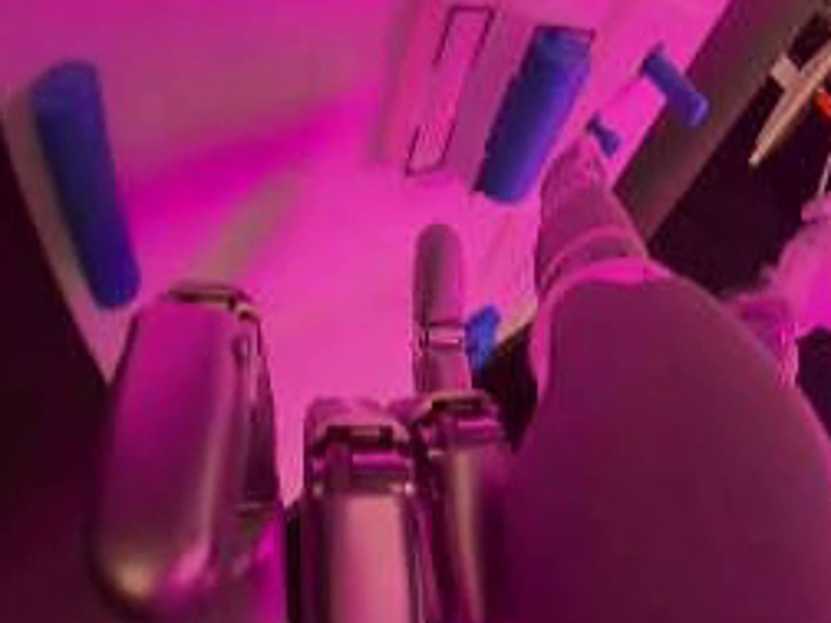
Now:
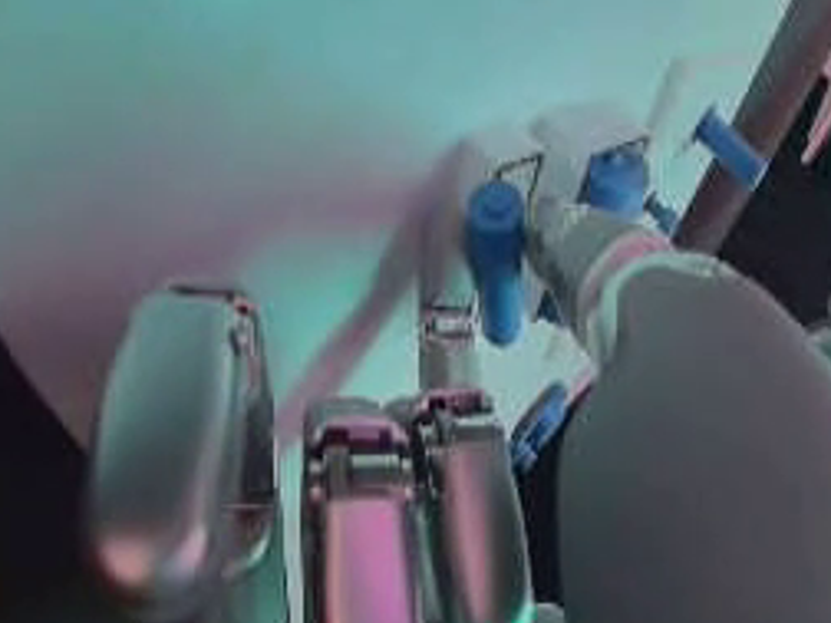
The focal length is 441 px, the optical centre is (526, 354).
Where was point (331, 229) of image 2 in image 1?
[297, 30]
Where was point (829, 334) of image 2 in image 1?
[758, 297]
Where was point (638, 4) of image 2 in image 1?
out of view
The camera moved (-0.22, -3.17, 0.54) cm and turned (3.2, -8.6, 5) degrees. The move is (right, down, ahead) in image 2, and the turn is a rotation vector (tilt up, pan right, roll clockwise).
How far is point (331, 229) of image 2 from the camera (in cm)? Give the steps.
Match in image 1: (297, 30)
Lens distortion: too large to triangulate
Depth ≈ 9.8 cm
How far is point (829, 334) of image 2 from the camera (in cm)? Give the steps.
Match in image 1: (758, 297)
Lens distortion: too large to triangulate
Depth ≈ 35.2 cm
